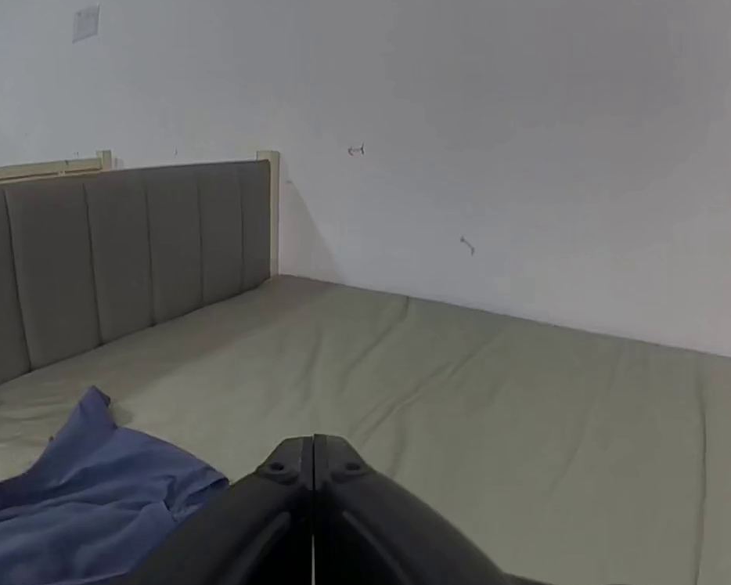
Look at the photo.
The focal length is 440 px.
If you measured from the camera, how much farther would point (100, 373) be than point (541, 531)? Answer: It's 0.24m deeper.
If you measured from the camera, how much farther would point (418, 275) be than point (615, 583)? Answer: It's 0.84m deeper.
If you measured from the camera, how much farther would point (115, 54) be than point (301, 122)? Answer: It's 0.22m deeper.
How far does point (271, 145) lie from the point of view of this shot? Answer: Depth: 1.28m.
